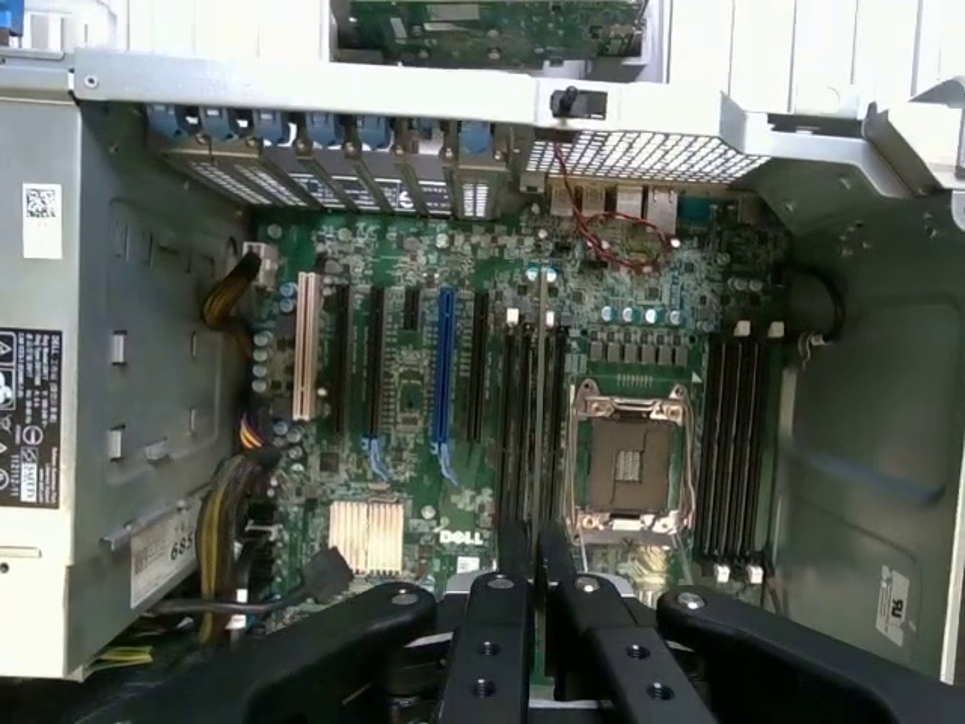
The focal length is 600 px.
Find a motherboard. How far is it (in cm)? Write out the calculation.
Position in the image: (460, 377)
Edges: (252, 398), (721, 398)
Span in the image = 721 - 252 = 469 px
True span: about 28.7 cm
Distance = focal length * true span / span in the image = 600 * 28.7 / 469 = 36.7 cm
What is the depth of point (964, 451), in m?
0.231
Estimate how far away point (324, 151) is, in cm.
24.4
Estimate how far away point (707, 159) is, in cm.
26.1
